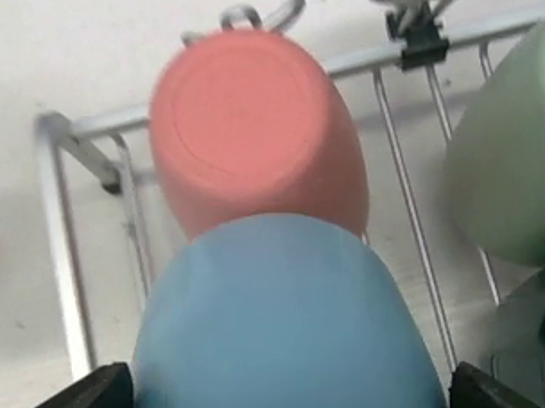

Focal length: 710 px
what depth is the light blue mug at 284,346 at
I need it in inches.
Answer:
5.1
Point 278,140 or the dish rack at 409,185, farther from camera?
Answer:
dish rack at 409,185
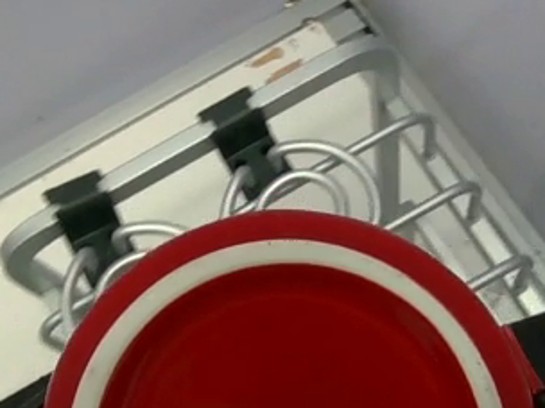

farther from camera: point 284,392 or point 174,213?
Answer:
point 174,213
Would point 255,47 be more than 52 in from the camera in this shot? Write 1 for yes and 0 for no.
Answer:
0
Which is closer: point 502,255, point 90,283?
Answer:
point 90,283
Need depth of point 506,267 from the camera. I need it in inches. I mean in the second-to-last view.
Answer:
13.0
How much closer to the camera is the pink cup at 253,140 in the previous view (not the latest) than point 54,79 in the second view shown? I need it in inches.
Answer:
12.4
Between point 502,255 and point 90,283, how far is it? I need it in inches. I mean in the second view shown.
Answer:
12.3
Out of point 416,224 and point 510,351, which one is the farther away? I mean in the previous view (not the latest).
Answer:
point 416,224
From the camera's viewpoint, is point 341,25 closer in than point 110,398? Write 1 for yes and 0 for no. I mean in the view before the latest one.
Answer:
0
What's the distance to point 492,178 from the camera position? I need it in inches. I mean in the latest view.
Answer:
19.0
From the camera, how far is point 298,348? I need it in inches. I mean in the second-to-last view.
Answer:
5.1
